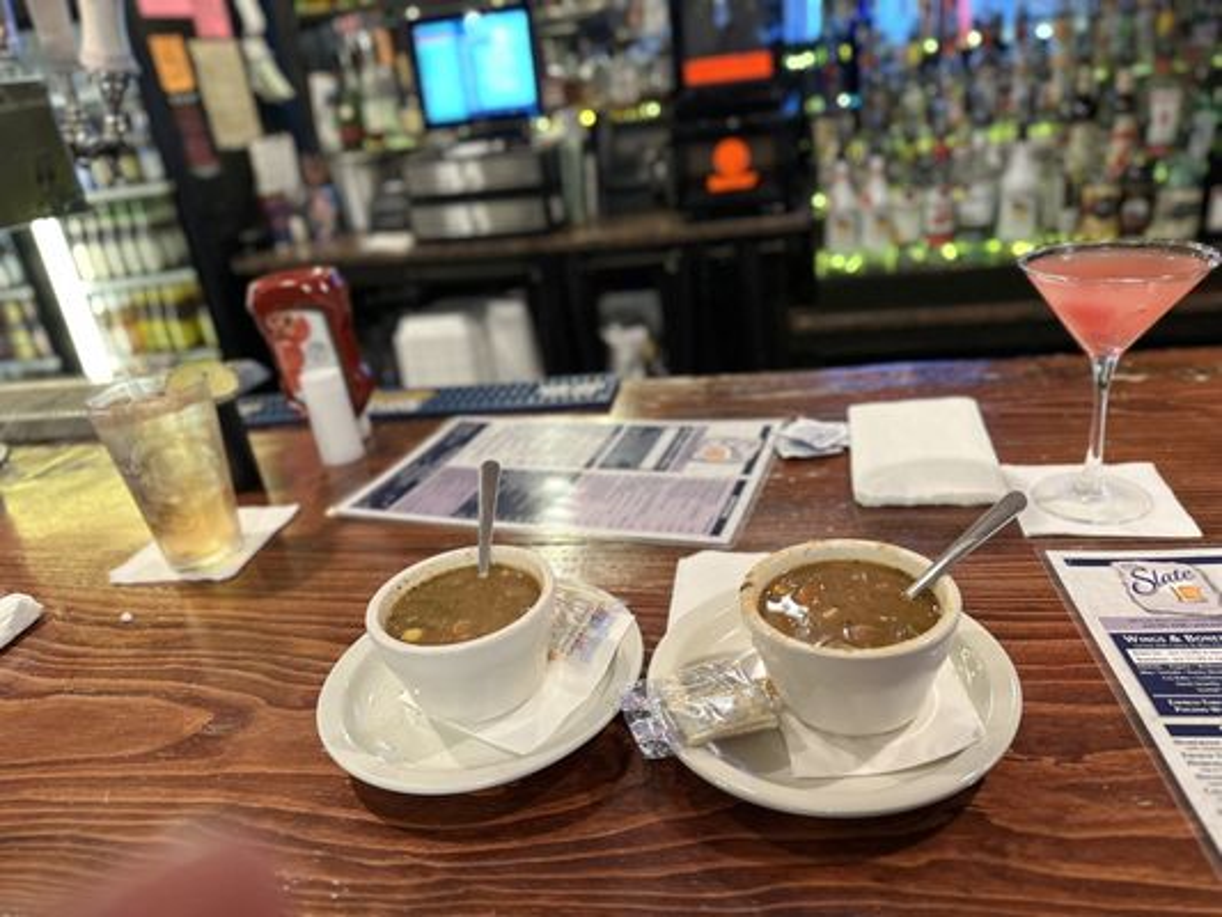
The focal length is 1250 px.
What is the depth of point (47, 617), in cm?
76.3
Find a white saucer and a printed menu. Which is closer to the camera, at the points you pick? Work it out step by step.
White saucer: pixel (842, 796), depth ≈ 52.0 cm
Printed menu: pixel (583, 477), depth ≈ 85.3 cm
Depths: 52.0 < 85.3
Closer to the camera: white saucer
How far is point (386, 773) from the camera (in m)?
0.559
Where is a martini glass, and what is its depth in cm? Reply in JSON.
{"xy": [1108, 331], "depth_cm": 72.0}
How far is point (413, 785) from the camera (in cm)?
55.0
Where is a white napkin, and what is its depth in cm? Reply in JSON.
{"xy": [826, 748], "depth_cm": 54.6}
